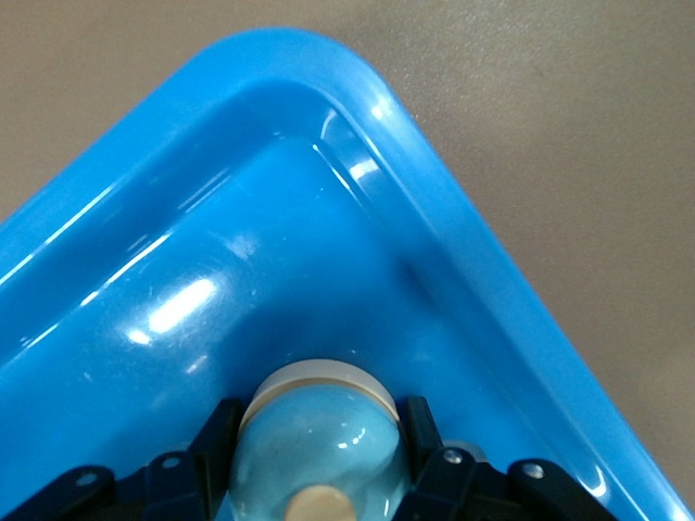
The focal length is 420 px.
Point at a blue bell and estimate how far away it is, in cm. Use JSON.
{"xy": [320, 440], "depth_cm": 11.9}
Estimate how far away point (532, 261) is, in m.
0.15
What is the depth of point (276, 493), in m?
0.12
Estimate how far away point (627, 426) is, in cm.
12.2
